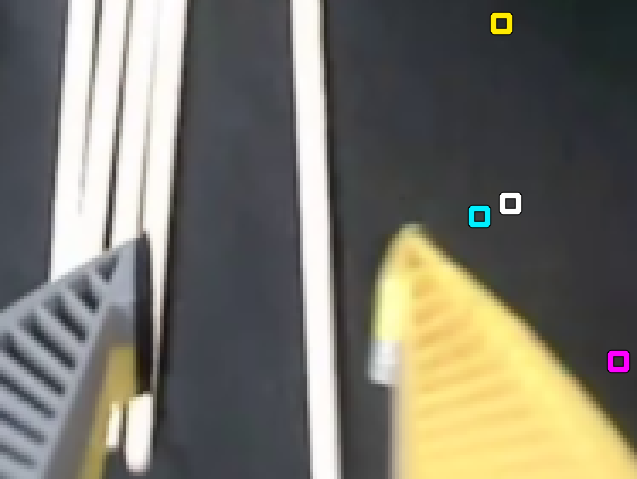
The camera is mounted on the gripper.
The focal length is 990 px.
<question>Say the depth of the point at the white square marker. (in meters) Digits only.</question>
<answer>0.199</answer>
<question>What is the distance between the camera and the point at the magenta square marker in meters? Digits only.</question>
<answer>0.209</answer>
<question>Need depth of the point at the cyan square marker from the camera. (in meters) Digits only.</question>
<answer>0.201</answer>
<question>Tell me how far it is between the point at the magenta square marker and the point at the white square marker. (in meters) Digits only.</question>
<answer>0.039</answer>
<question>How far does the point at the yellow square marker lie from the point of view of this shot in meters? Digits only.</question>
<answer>0.188</answer>
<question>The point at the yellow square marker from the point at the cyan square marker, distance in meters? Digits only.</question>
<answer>0.038</answer>
